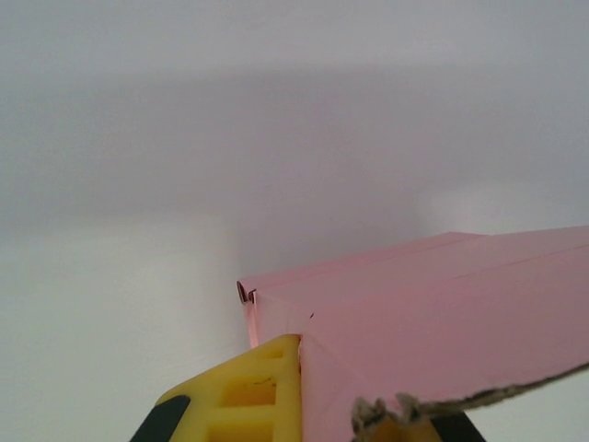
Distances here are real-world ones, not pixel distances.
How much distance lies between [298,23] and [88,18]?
181 millimetres

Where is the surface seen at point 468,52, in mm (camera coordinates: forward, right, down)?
(383, 190, -180)

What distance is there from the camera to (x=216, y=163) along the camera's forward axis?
281 mm

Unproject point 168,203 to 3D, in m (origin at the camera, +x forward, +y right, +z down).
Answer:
(0.264, -0.090, -0.012)

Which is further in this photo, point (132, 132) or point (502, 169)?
point (502, 169)

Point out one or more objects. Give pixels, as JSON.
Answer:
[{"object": "pink wall", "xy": [433, 322]}]

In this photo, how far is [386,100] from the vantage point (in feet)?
1.108

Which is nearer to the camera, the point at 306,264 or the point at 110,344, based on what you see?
the point at 110,344

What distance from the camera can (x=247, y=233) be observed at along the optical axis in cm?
27.0

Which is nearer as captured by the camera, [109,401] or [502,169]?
[109,401]

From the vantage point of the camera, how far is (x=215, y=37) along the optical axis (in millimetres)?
315

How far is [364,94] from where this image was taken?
33.4 cm

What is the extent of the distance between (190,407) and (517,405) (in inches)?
12.16

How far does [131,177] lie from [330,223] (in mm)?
155

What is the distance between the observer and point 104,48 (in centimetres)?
28.8

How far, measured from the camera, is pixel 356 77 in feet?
1.107

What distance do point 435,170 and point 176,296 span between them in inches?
9.64

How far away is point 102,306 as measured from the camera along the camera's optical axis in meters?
0.234
